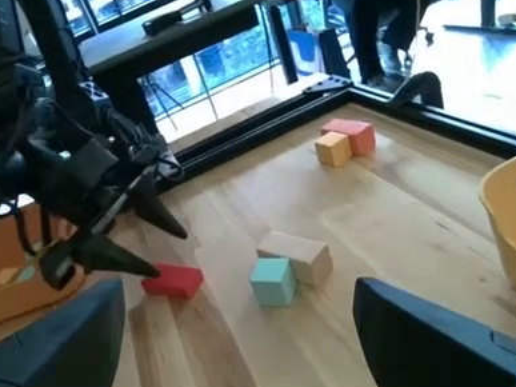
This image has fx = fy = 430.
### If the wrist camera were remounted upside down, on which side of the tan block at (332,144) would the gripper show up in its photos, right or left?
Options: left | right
right

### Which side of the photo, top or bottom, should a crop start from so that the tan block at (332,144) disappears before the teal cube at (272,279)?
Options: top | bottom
top

